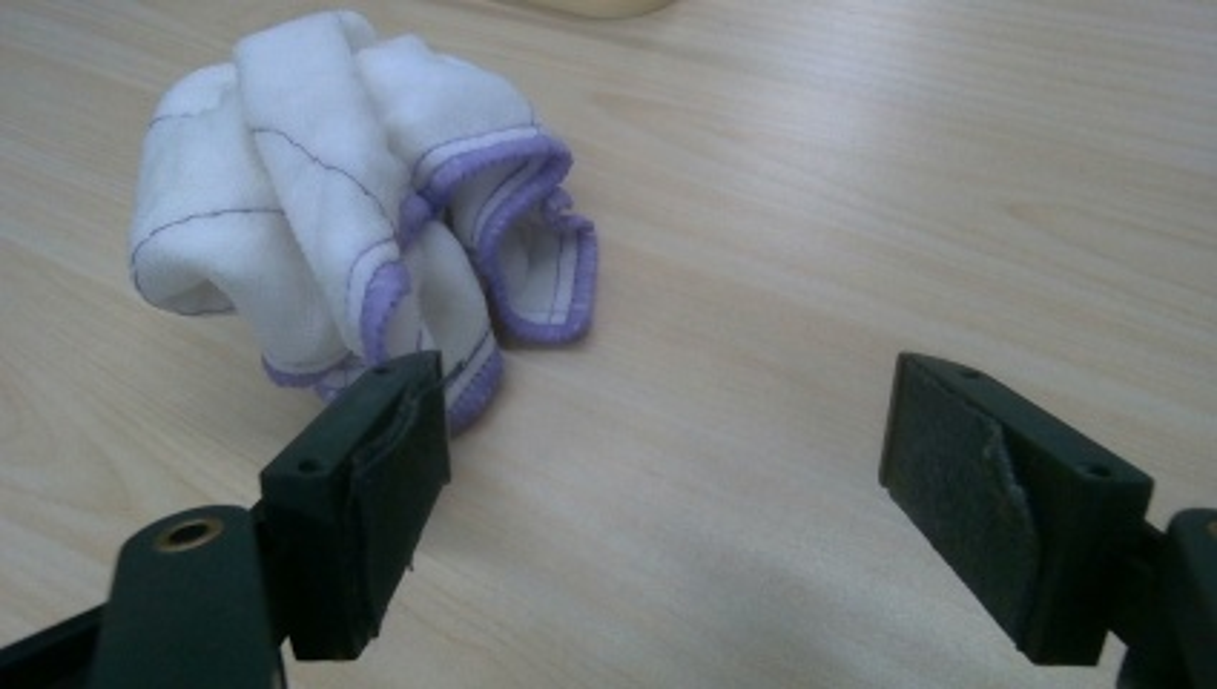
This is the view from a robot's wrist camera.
1. Looking at the picture, what's the actual width of the cloth? Answer in mm. Answer in a sentence.
The real width of the cloth is roughly 119 mm.
2. Work out how far the cloth is from the camera's viewpoint. Answer in mm. Answer in a sentence.
The cloth appears at a camera distance of 123 mm.
